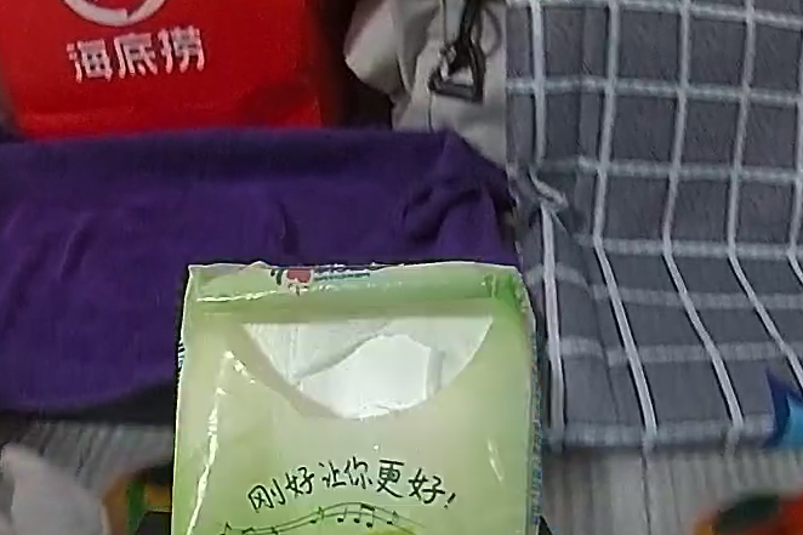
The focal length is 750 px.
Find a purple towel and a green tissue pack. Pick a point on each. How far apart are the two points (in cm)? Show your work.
Purple towel: pixel (41, 285), depth: about 41.3 cm
Green tissue pack: pixel (359, 416), depth: about 10.3 cm
Gap in the image plane: about 18.3 cm
Depth gap = 41.3 - 10.3 = 31.0 cm
Distance = sqrt(gap in the image plane^2 + depth gap^2) = sqrt(18.3^2 + 31.0^2) = 36.0 cm
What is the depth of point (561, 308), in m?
0.323
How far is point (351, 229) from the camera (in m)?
0.420
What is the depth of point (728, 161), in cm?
35.1
